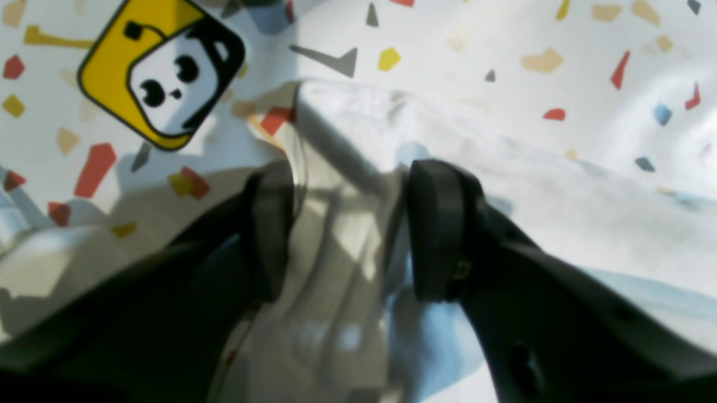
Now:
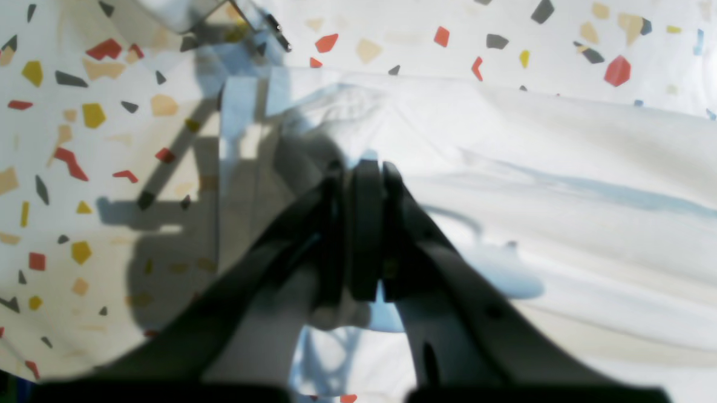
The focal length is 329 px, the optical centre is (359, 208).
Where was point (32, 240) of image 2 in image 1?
out of view
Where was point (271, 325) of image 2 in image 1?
on the gripper
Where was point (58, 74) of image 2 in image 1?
out of view
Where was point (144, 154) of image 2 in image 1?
out of view
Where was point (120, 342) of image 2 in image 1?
out of view
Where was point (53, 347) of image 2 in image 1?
out of view
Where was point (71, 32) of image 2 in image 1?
out of view
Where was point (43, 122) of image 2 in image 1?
out of view
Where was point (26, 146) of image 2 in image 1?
out of view
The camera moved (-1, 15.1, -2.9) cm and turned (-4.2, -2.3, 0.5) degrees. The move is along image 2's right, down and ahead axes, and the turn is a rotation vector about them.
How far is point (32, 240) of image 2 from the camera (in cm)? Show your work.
In image 1: out of view, so can't triangulate
Estimated depth: about 17.4 cm
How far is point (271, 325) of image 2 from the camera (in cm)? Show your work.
In image 1: it moves with the camera, so can't triangulate
Estimated depth: about 7.2 cm
